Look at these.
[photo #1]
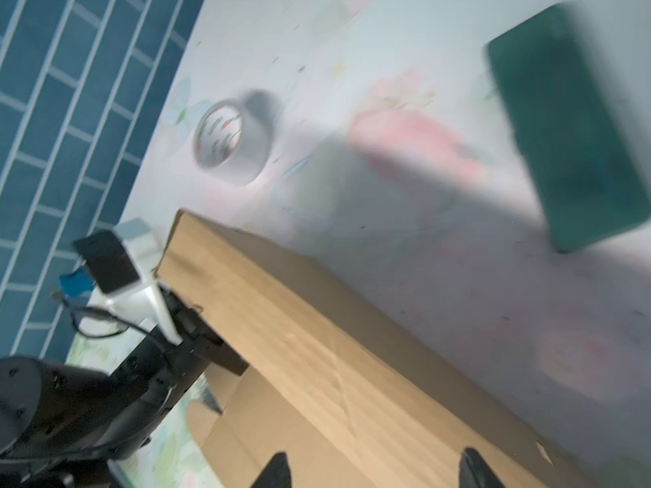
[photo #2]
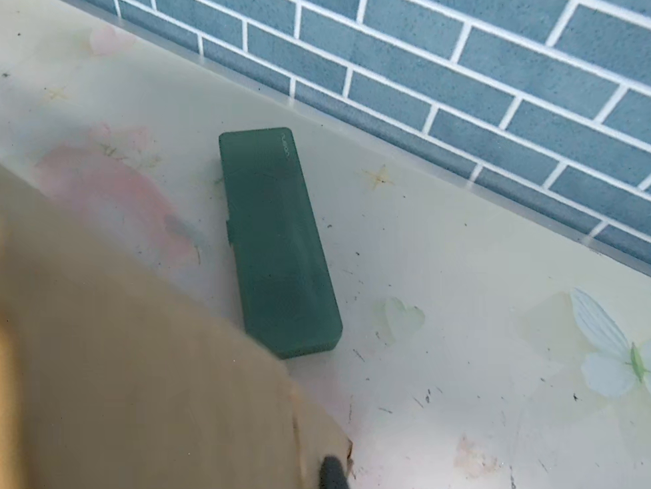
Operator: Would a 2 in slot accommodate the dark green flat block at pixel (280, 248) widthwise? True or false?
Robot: false
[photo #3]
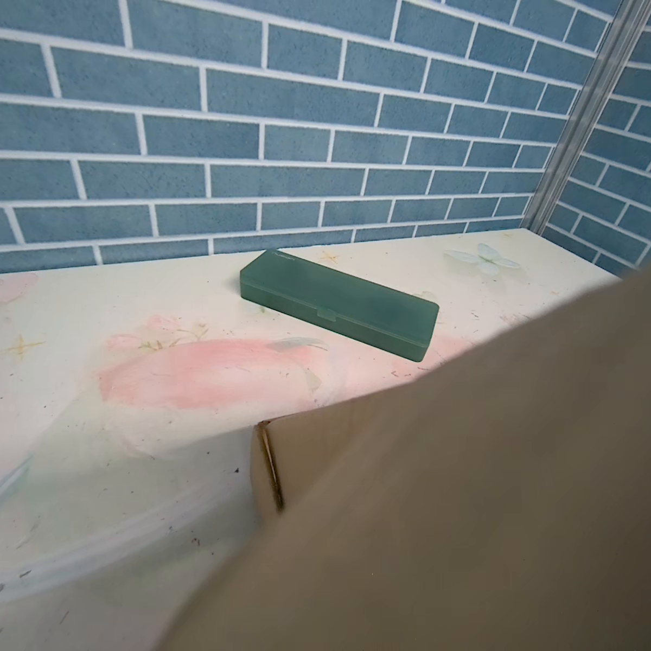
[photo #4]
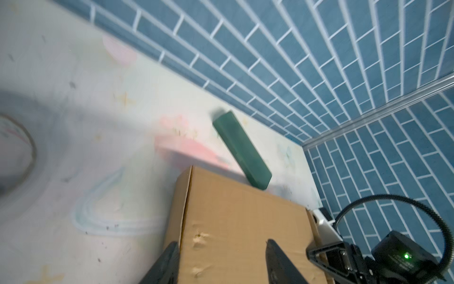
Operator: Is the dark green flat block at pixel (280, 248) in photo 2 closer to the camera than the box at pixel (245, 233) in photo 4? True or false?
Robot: false
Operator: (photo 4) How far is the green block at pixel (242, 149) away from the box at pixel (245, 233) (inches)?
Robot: 7.7 in
